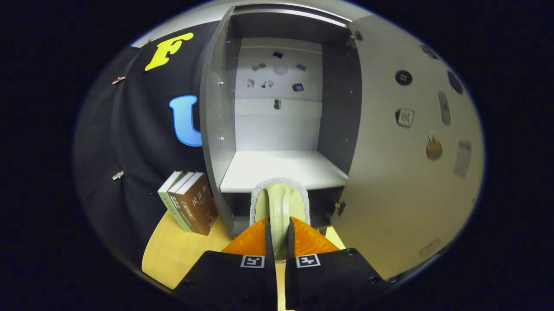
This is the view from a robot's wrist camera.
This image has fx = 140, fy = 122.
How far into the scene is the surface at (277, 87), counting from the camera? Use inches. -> 19 in
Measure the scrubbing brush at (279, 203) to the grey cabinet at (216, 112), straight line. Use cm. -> 26 cm
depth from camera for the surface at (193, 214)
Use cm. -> 38 cm
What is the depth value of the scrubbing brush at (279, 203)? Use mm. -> 142 mm
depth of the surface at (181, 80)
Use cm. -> 45 cm
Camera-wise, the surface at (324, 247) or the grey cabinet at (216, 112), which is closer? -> The surface at (324, 247)
